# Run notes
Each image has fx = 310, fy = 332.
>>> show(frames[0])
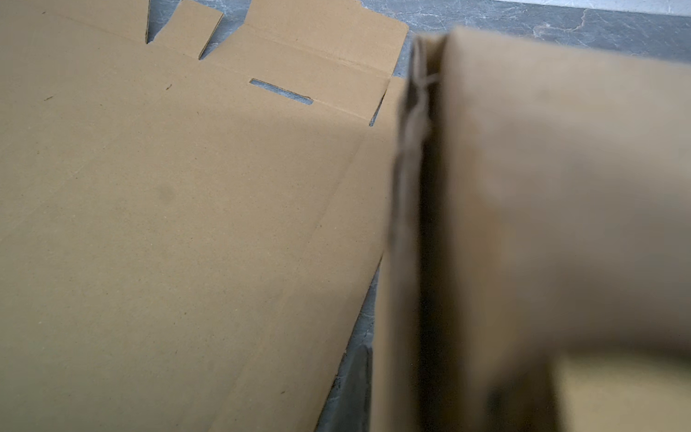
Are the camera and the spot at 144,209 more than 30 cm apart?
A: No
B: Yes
A: No
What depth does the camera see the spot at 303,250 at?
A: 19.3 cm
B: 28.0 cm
A: 19.3 cm
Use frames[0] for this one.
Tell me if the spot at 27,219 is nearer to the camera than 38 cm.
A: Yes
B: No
A: Yes
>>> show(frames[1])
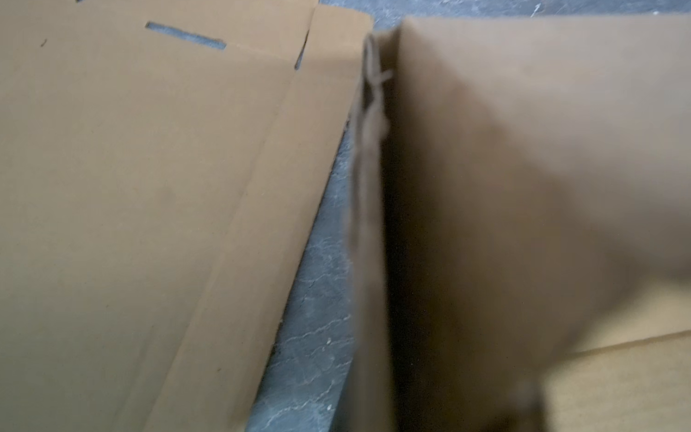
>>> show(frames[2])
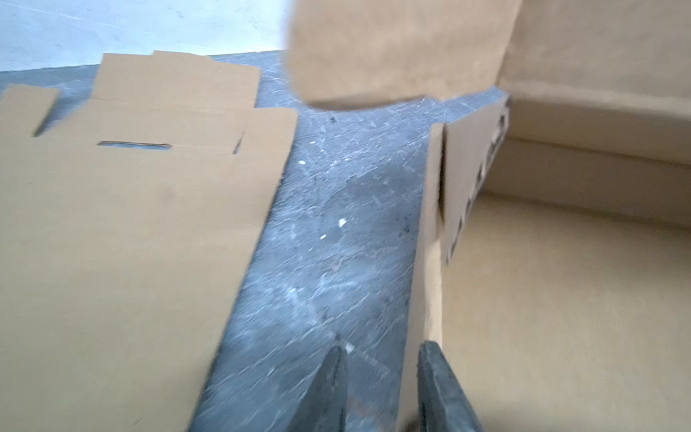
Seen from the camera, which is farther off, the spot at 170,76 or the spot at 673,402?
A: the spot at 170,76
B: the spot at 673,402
A: the spot at 170,76
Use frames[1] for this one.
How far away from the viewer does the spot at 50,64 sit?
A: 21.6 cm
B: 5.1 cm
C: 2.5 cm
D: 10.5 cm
A: 21.6 cm
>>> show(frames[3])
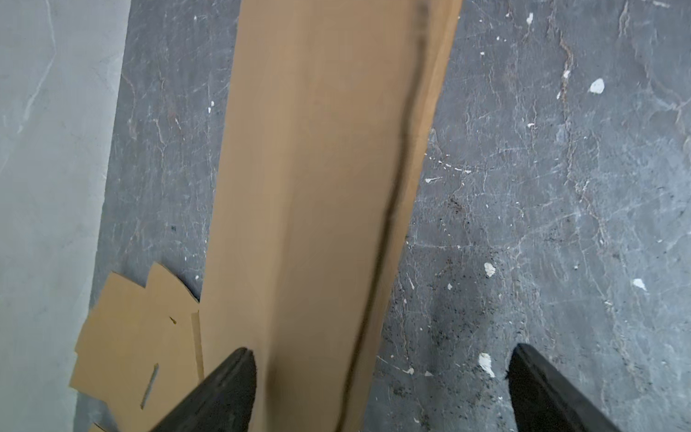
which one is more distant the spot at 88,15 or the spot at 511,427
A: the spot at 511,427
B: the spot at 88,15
B: the spot at 88,15
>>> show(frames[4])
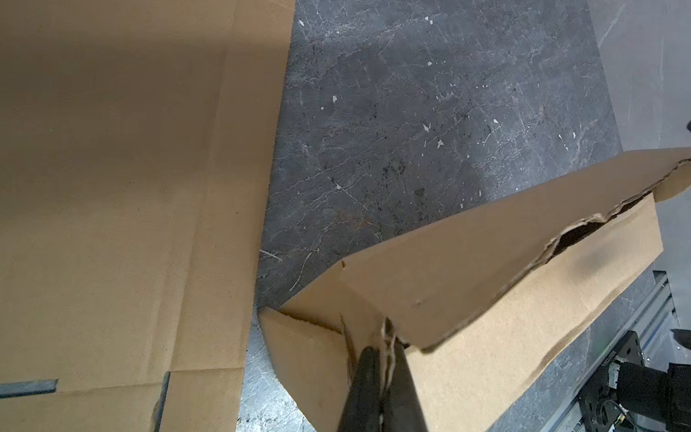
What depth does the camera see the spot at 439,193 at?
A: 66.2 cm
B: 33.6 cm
B: 33.6 cm
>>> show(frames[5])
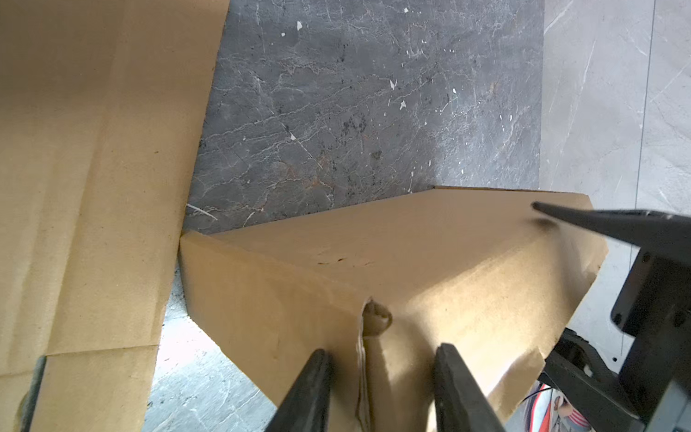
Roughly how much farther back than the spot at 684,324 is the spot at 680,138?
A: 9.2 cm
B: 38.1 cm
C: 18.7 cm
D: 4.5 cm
B: 38.1 cm
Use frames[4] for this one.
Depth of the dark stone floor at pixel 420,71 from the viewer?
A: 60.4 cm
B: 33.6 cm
B: 33.6 cm
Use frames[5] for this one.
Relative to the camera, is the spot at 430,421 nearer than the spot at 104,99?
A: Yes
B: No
A: Yes
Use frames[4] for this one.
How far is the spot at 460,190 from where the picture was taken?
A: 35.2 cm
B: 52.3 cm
A: 35.2 cm
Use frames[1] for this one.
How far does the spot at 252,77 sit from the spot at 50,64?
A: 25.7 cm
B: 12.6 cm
B: 12.6 cm
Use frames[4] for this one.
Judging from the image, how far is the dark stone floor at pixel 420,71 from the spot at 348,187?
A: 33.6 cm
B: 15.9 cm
B: 15.9 cm
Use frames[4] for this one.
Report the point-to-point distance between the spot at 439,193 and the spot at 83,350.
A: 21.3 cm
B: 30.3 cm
B: 30.3 cm
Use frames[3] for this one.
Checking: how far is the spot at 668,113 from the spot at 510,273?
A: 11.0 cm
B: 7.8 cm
A: 11.0 cm
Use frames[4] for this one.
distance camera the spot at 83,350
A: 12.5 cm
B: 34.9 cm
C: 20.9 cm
C: 20.9 cm
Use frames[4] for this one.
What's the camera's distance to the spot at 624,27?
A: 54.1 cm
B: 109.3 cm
A: 54.1 cm
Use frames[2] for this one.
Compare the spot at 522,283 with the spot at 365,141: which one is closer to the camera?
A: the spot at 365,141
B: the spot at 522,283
B: the spot at 522,283
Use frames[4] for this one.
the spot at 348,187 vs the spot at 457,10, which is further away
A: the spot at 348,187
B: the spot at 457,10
B: the spot at 457,10
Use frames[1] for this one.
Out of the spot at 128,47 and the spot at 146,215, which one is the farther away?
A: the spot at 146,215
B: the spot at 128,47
B: the spot at 128,47
